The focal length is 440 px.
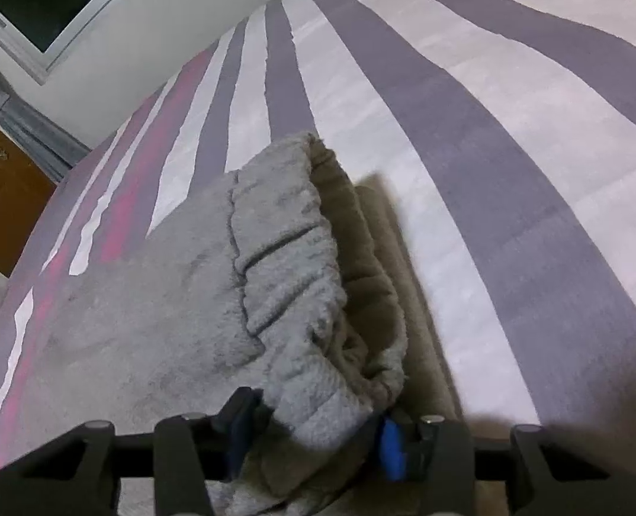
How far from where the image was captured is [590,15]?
23.3cm

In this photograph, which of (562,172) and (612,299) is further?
(562,172)

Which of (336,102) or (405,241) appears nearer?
(405,241)

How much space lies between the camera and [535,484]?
0.06m

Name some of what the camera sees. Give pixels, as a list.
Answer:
- pants (188, 320)

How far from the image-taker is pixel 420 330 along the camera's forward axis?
164mm

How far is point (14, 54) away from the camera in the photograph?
5.154 feet

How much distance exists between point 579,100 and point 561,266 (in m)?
0.11

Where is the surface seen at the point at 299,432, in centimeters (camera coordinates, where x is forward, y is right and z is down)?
(12.0, -0.6, 5.1)

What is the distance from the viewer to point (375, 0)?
482 mm

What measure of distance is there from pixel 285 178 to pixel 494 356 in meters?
0.11

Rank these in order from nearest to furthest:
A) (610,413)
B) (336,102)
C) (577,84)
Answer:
(610,413) < (577,84) < (336,102)

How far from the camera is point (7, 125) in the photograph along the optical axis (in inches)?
64.22

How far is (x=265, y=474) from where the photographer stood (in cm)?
12.1

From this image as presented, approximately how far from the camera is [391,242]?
0.20m

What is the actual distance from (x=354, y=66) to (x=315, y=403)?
1.106ft

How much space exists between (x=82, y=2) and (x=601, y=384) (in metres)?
2.25

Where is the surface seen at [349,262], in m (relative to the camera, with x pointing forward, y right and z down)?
(0.170, 0.012, 0.002)
